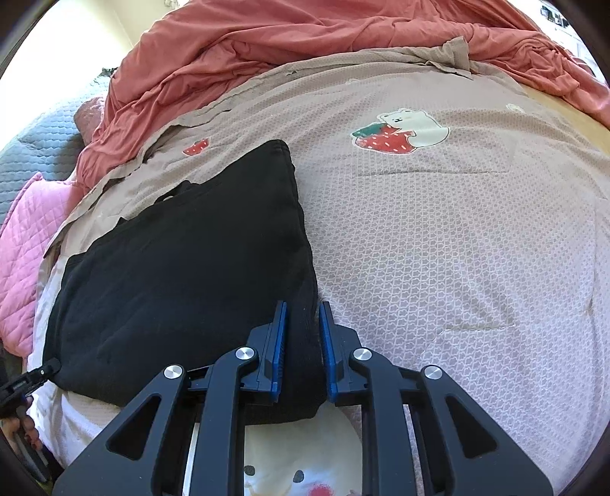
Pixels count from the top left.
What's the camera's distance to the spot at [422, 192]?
15.0 centimetres
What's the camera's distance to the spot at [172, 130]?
40.0 centimetres
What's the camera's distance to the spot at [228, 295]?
13.3 centimetres
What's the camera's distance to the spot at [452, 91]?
22.4 centimetres
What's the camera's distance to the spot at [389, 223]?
14.5 centimetres
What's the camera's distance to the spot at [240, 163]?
20.9 centimetres
